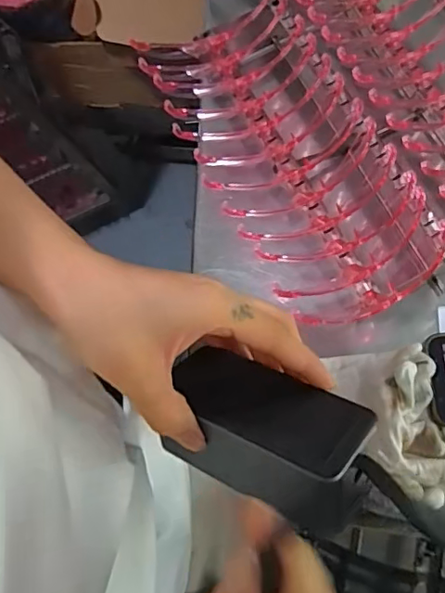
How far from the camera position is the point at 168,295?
29.5 cm

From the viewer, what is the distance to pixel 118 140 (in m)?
1.34

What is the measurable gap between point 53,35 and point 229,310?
31.43 inches

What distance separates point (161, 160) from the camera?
141.2 cm

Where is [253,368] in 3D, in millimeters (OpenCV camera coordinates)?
(24, 42, 340)

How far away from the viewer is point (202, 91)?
1.474ft

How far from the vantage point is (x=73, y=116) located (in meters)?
1.18

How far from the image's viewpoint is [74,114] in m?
1.17

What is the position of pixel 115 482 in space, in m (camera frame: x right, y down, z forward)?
(-0.050, 0.094, 0.308)

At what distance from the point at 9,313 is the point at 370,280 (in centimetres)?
24.8

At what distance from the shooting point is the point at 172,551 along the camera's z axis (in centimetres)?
39.4

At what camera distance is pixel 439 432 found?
1.356ft

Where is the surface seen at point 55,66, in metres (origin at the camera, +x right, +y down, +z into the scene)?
(-0.283, -0.417, 0.979)

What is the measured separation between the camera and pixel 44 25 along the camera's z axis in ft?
2.87
